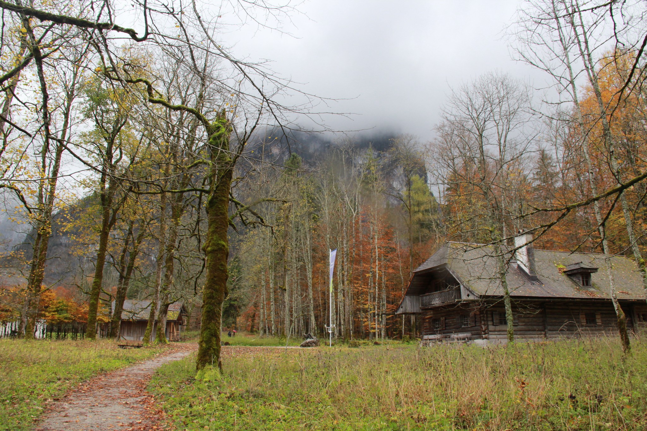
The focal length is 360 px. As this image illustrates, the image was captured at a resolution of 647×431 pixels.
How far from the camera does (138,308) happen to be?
35312mm

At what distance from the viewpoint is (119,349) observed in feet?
47.8

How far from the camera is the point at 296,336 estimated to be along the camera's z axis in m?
36.9

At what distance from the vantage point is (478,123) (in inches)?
699

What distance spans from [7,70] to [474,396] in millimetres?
9929

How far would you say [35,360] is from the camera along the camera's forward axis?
947cm

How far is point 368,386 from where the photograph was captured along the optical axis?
643cm

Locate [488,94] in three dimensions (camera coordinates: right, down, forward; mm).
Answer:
(8029, -5897, 17766)

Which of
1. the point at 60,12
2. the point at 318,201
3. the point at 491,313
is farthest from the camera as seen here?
the point at 318,201

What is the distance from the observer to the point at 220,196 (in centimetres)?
948

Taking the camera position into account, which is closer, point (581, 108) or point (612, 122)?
point (612, 122)

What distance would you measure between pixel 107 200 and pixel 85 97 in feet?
17.0

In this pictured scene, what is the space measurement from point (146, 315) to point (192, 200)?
28030 mm

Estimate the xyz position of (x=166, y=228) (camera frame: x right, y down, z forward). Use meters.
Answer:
(-7.90, 0.65, 18.33)

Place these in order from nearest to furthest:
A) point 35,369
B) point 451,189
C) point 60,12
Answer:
point 60,12 < point 35,369 < point 451,189

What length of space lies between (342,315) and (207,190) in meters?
23.7

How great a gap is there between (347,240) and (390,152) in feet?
32.8

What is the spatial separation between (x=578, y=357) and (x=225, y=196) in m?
9.80

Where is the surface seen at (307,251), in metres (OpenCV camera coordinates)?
(-1.53, 3.36, 34.31)

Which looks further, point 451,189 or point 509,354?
point 451,189

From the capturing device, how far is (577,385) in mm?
6184

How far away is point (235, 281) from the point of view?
1351 inches
